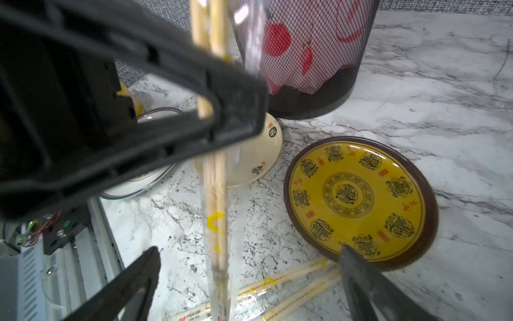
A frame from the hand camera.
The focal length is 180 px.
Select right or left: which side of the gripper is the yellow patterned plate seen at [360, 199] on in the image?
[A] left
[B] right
[B]
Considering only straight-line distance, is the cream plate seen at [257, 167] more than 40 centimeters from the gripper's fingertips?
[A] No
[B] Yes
[A]
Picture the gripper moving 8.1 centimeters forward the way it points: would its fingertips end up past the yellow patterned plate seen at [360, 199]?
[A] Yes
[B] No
[B]
